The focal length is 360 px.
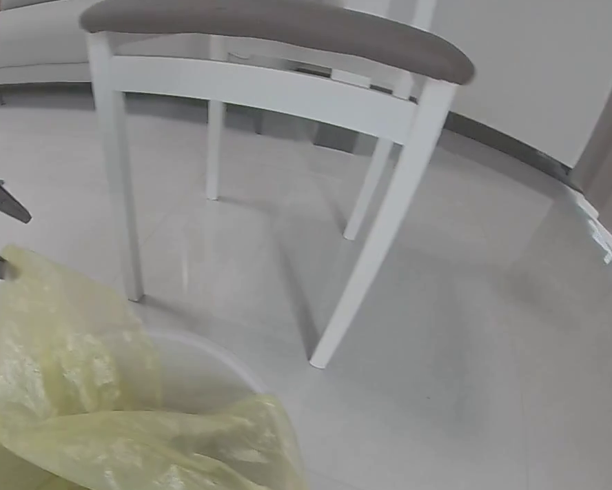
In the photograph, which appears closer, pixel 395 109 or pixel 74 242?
pixel 395 109

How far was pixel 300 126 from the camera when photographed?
55.47 inches

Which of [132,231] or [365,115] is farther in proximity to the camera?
[132,231]

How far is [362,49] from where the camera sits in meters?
0.301

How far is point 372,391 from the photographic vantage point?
550 mm

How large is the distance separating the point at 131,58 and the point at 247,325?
0.424 meters

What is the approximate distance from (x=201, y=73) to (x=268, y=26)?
0.089 meters

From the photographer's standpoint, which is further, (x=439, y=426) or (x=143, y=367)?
(x=439, y=426)

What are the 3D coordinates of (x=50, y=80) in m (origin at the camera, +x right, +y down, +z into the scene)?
(-0.906, -0.716, 1.153)

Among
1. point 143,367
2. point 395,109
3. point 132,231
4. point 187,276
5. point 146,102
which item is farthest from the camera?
point 146,102

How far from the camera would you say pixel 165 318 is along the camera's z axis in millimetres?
556

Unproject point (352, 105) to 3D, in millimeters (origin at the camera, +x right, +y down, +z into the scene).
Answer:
(47, -129, 349)

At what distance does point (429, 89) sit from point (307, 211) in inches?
23.83

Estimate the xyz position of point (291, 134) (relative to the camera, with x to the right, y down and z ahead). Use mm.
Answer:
(-39, -390, 1322)

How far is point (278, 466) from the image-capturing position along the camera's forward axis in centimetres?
20.2

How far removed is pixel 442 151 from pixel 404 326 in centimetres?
114.9

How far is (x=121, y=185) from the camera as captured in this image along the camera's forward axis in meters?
0.447

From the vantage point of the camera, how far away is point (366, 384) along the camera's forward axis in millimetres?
559

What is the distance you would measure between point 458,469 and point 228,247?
0.576 m

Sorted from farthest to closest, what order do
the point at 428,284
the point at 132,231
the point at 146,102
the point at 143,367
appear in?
the point at 146,102 → the point at 428,284 → the point at 132,231 → the point at 143,367

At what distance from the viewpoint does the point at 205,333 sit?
556 millimetres

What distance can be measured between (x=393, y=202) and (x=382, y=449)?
33.8cm

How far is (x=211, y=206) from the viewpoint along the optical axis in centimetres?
85.1
